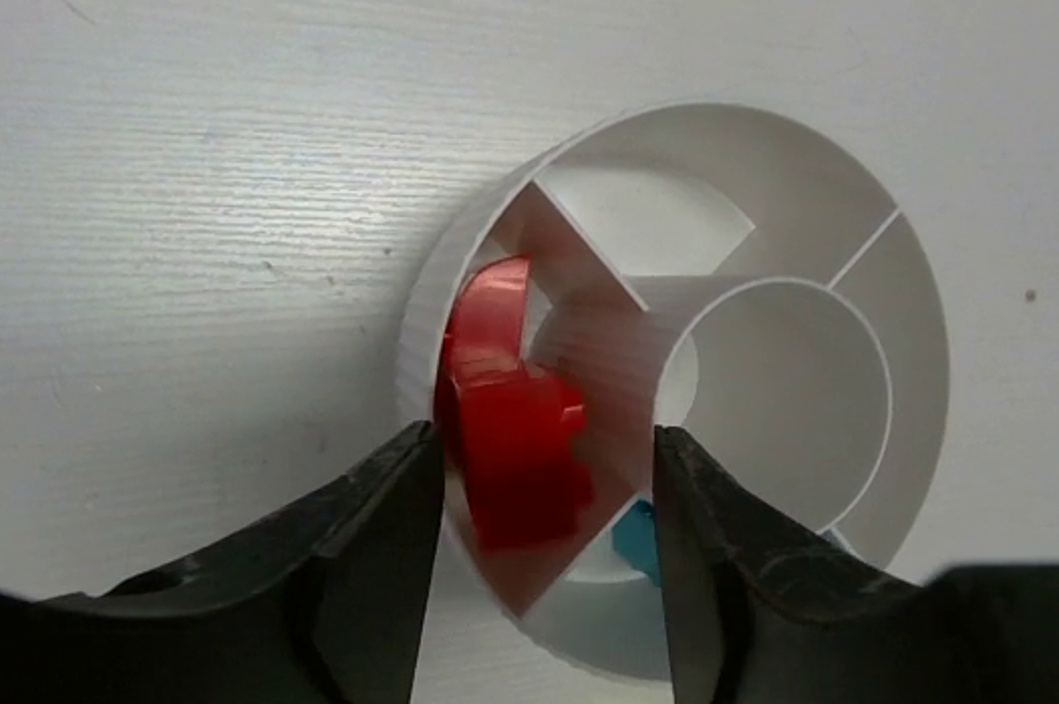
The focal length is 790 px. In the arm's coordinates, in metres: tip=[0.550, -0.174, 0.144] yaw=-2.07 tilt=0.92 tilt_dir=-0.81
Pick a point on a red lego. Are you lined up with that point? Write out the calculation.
Red lego: pixel (514, 413)
Going straight down, the gripper lands at: (504, 425)
Offset right in the picture ≈ 0.002 m
Offset up in the picture ≈ 0.003 m
Picture right, in the arm's axes = (cos(yaw), sin(yaw)) = (cos(-2.07), sin(-2.07)) = (-0.479, -0.878)
Picture up, in the arm's axes = (-sin(yaw), cos(yaw)) = (0.878, -0.479)
Move = offset right × picture right + offset up × picture up = 0.002 × (-0.479, -0.878) + 0.003 × (0.878, -0.479) = (0.002, -0.003) m
Target = tip + move = (0.550, -0.174) + (0.002, -0.003) = (0.552, -0.177) m
Length of the move = √(0.002² + (-0.003)²) = 0.004 m
Lined up (within 0.02 m)? 0.004 < 0.02, so yes
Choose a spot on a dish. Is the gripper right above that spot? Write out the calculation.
Dish: pixel (913, 326)
Going straight down, the gripper lands at: (504, 425)
Offset right in the picture ≈ 0.123 m
Offset up in the picture ≈ 0.023 m
Picture right, in the arm's axes = (cos(yaw), sin(yaw)) = (cos(-2.07), sin(-2.07)) = (-0.479, -0.878)
Picture up, in the arm's axes = (-sin(yaw), cos(yaw)) = (0.878, -0.479)
Move = offset right × picture right + offset up × picture up = 0.123 × (-0.479, -0.878) + 0.023 × (0.878, -0.479) = (-0.039, -0.119) m
Target = tip + move = (0.550, -0.174) + (-0.039, -0.119) = (0.511, -0.293) m
Length of the move = √((-0.039)² + (-0.119)²) = 0.125 m
Lined up (within 0.02 m)? 0.125 ≥ 0.02, so no
